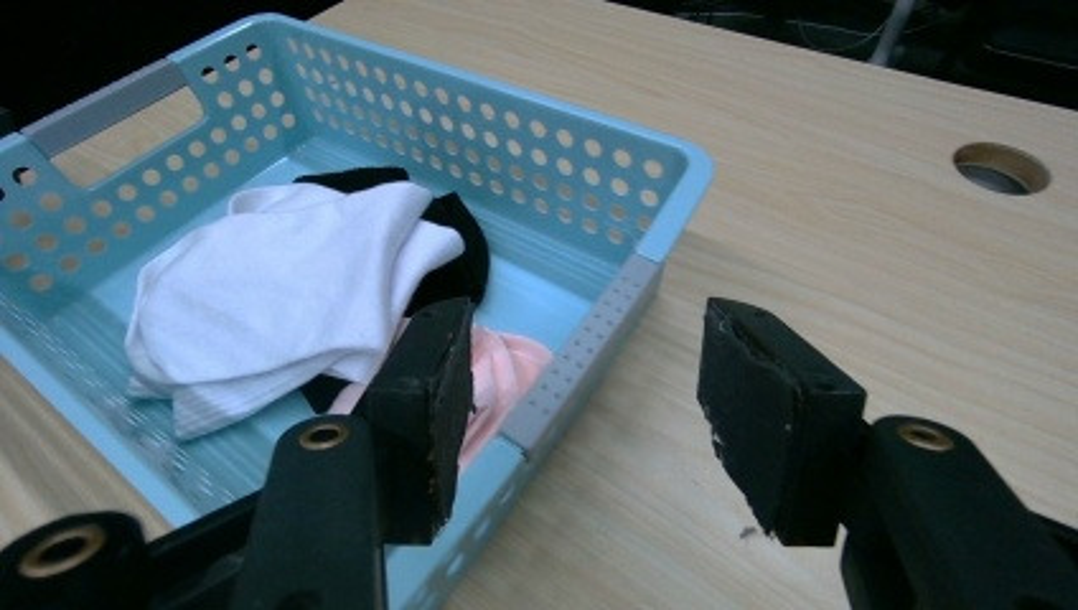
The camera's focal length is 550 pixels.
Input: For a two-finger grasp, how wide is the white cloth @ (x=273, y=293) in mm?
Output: 162
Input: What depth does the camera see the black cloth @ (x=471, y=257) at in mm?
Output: 278
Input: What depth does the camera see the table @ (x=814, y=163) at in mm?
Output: 338
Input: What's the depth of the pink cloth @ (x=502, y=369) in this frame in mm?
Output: 236
